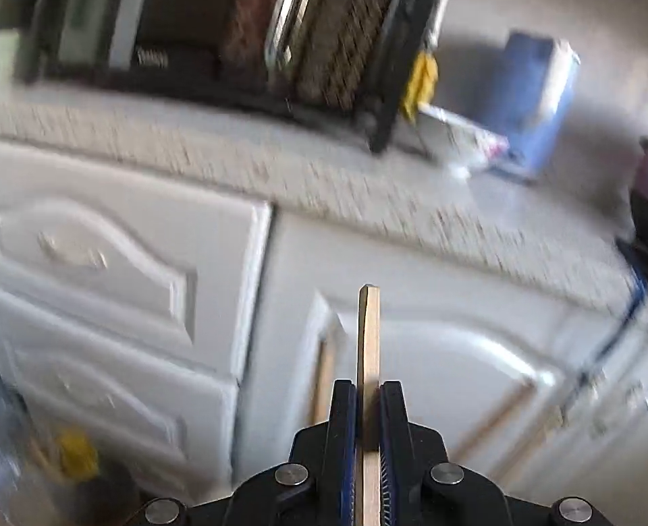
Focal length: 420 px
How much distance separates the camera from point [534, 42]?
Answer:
~51.9cm
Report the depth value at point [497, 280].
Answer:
~37.7cm
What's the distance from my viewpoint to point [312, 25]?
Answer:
~38.6cm
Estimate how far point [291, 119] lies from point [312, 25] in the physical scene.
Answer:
~13.7cm
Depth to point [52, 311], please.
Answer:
~47.2cm
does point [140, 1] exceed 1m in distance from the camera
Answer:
no
